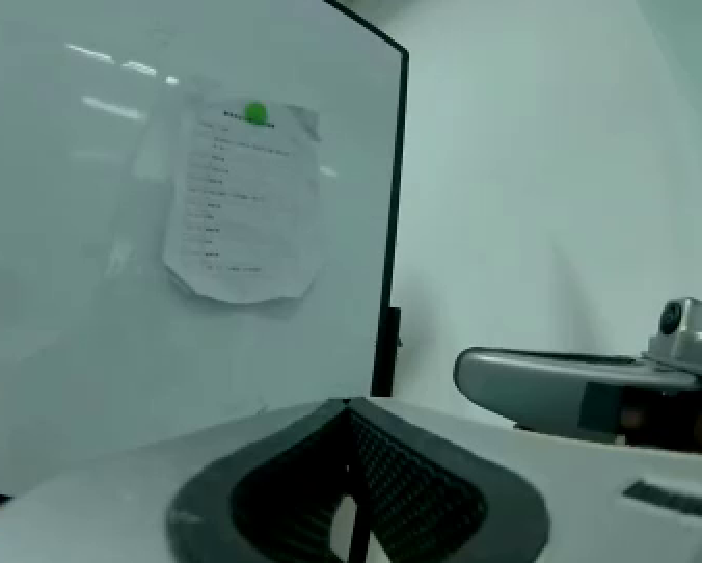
range the surface at [88, 252] to the surface at [279, 142]: 295 mm
camera depth of the surface at [445, 352]: 928 mm
the surface at [622, 219] distance from the surface at [100, 277]: 1007 mm
